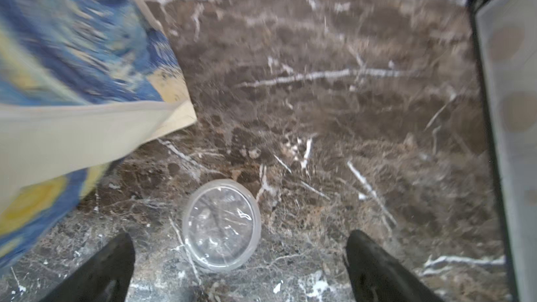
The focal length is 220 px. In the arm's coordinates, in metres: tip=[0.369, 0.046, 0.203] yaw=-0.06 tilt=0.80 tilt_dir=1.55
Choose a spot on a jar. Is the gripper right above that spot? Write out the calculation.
Jar: at (221, 226)
Spot straight below the gripper: (244, 220)
Offset right in the picture ≈ -0.023 m
Offset up in the picture ≈ -0.004 m
Picture right, in the arm's axes = (cos(yaw), sin(yaw)) = (cos(-0.06), sin(-0.06)) = (0.998, -0.060)
Picture up, in the arm's axes = (-sin(yaw), cos(yaw)) = (0.060, 0.998)
Move = offset right × picture right + offset up × picture up = -0.023 × (0.998, -0.060) + (-0.004) × (0.060, 0.998) = (-0.023, -0.003) m
Goal = tip + move = (0.369, 0.046) + (-0.023, -0.003) = (0.346, 0.043) m
Distance to move = √((-0.023)² + (-0.003)²) = 0.023 m
Lined up (within 0.02 m)? 0.023 ≥ 0.02, so no
